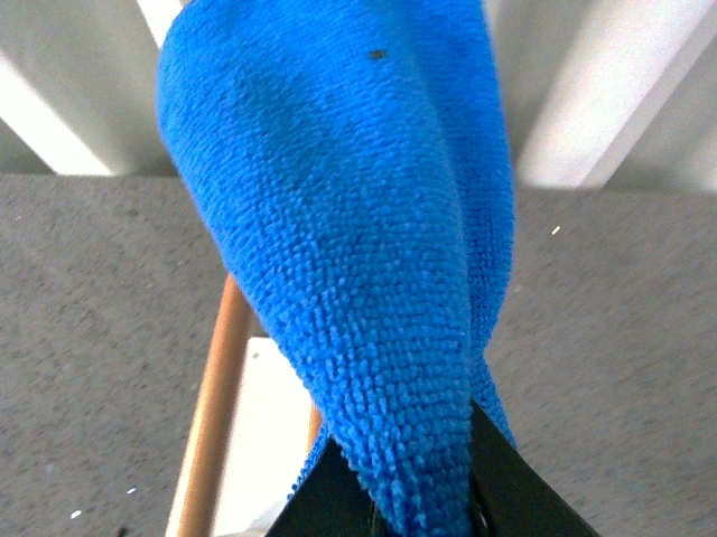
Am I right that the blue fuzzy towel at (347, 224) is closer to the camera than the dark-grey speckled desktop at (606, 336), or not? yes
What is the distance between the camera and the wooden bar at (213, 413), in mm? 156 mm
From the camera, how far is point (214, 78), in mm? 95 mm
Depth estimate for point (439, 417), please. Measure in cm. 6.4 cm
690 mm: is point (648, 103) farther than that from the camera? no
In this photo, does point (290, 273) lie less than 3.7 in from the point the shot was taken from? yes
